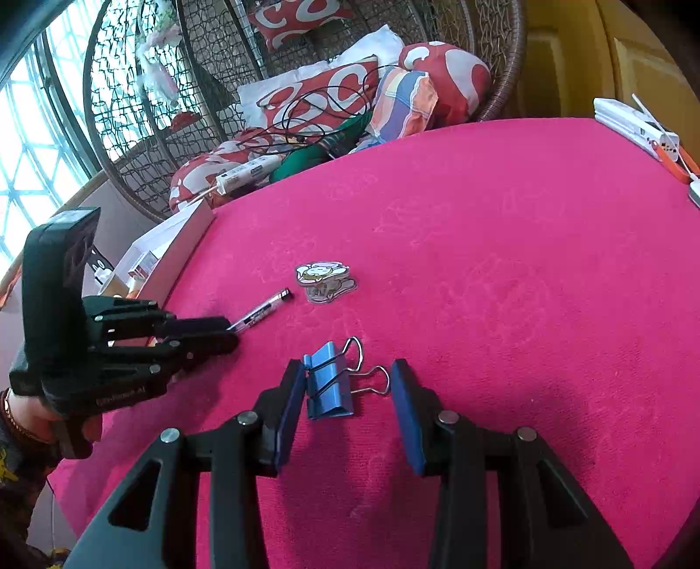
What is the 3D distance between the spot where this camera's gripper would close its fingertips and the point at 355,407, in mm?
19

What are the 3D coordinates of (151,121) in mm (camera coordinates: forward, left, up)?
(501, 566, 502)

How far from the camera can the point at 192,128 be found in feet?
2.027

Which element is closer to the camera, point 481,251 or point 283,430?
point 283,430

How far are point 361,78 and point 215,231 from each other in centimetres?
59.4

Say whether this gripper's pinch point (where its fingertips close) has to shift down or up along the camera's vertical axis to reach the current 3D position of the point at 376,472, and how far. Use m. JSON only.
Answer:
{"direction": "down", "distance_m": 0.041}

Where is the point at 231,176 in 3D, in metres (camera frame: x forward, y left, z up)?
(0.424, 0.209, 0.215)

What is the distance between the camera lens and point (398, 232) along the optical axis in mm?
195

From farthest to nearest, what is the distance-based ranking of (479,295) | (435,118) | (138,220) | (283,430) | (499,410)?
(138,220) → (435,118) → (479,295) → (499,410) → (283,430)

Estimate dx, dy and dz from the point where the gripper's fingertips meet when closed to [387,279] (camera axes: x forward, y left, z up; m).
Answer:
(0.041, -0.025, 0.047)

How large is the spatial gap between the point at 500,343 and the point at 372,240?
0.121m

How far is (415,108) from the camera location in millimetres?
293

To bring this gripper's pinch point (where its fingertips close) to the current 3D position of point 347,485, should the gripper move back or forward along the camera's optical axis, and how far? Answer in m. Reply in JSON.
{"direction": "back", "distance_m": 0.030}

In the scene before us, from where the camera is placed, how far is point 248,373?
163mm

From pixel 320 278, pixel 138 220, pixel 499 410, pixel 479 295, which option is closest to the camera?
pixel 499 410

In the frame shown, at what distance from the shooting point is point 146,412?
17.5cm

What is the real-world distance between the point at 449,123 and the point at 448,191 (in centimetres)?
17.4

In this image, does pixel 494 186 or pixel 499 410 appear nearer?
pixel 499 410

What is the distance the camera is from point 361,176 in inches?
11.03

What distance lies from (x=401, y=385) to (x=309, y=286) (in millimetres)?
99

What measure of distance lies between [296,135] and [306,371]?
0.715 m

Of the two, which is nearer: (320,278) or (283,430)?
(283,430)

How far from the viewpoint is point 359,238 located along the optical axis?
0.683ft

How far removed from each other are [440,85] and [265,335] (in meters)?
0.353

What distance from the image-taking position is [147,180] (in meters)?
0.500

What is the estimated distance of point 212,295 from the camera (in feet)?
0.800

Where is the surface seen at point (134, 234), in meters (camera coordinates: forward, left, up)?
(0.621, 0.648, 0.185)
